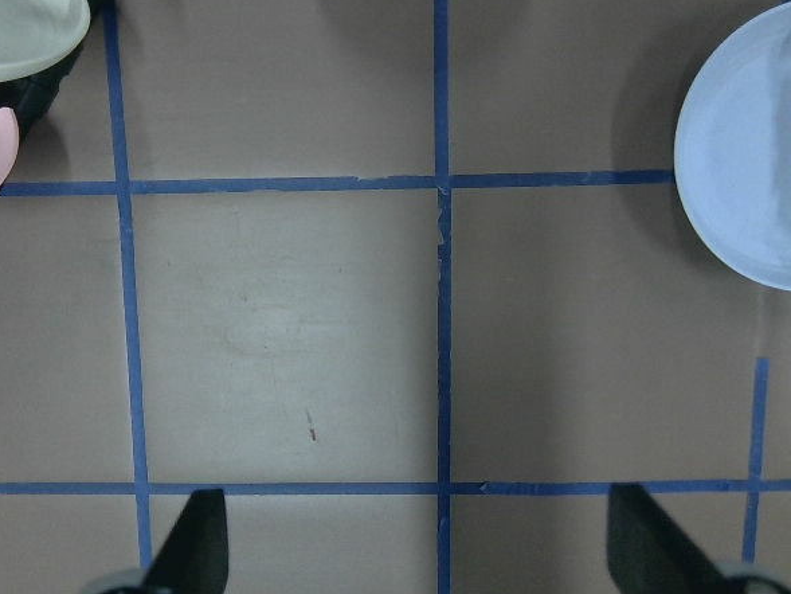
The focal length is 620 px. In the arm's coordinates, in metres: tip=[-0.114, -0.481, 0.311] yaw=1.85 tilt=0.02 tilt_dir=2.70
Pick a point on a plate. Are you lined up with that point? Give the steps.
Plate: pixel (732, 139)
Spot straight below the gripper: (374, 313)
Error right in the picture ≈ 0.269 m
Error up in the picture ≈ 0.130 m
Picture right, in the arm's axes = (cos(yaw), sin(yaw)) = (cos(1.85), sin(1.85)) = (-0.276, 0.961)
Picture up, in the arm's axes = (-sin(yaw), cos(yaw)) = (-0.961, -0.276)
Move = error right · picture right + error up · picture up = 0.269 · (-0.276, 0.961) + 0.130 · (-0.961, -0.276) = (-0.199, 0.223) m
Goal = tip + move = (-0.114, -0.481) + (-0.199, 0.223) = (-0.313, -0.258) m
Distance to move = √((-0.199)² + 0.223²) = 0.299 m
Lined up (within 0.02 m)? 0.299 ≥ 0.02, so no
